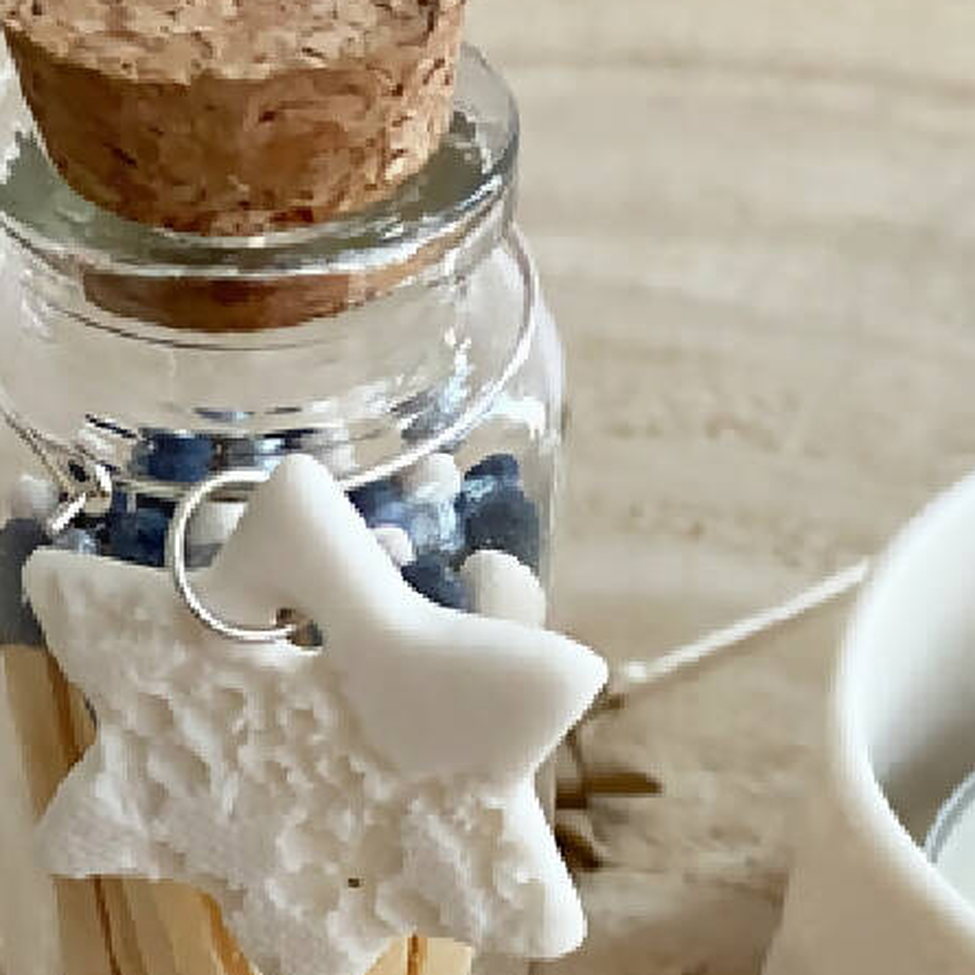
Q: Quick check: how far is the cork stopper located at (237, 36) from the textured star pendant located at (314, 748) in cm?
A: 4.3cm.
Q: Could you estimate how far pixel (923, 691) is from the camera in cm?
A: 28.7cm.
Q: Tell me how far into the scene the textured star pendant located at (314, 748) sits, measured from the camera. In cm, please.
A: 23.9cm.
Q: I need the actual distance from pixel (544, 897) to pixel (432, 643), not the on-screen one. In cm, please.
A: 1.8cm.
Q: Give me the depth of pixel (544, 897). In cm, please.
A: 23.9cm.
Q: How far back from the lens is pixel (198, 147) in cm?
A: 22.7cm.
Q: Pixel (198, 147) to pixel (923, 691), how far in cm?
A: 8.4cm.
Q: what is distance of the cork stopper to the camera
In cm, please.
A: 22.8cm.
